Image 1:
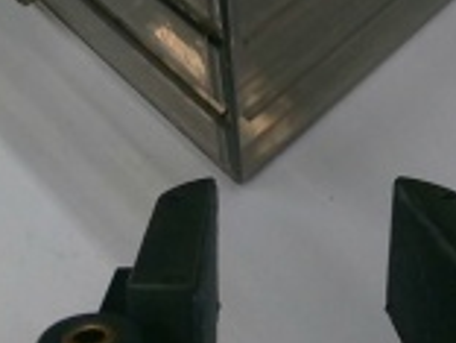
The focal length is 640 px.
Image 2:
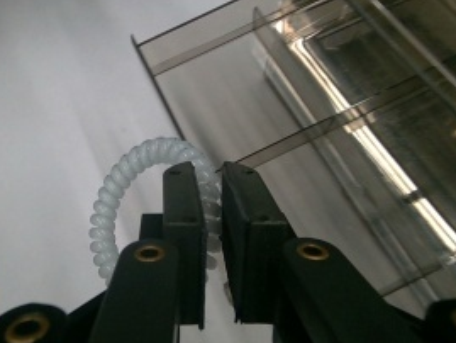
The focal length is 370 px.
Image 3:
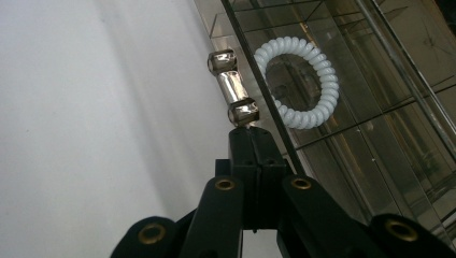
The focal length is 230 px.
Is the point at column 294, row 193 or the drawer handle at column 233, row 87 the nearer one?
point at column 294, row 193
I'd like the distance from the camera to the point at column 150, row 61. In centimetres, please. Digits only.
19.0
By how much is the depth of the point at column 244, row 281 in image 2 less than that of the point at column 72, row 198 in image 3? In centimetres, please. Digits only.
7.2
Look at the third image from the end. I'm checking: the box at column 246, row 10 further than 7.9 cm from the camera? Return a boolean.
true
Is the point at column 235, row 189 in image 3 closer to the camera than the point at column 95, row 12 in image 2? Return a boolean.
true
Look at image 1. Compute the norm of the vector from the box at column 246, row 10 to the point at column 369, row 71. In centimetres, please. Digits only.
9.2
